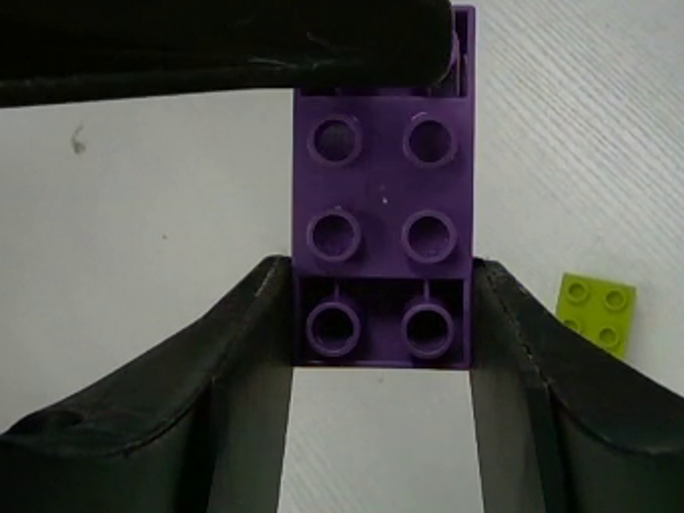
farther of the spot at pixel (416, 363) and the spot at pixel (35, 339):
spot at pixel (35, 339)
the spot at pixel (590, 419) depth value (cm):
7.4
range to the spot at pixel (237, 129) (cm):
43.9
true distance the spot at pixel (390, 375) to the spot at pixel (55, 279) (cm):
20.6
depth at the spot at pixel (390, 375) (cm):
38.3
the spot at pixel (376, 503) z distance from camera (cm):
37.3
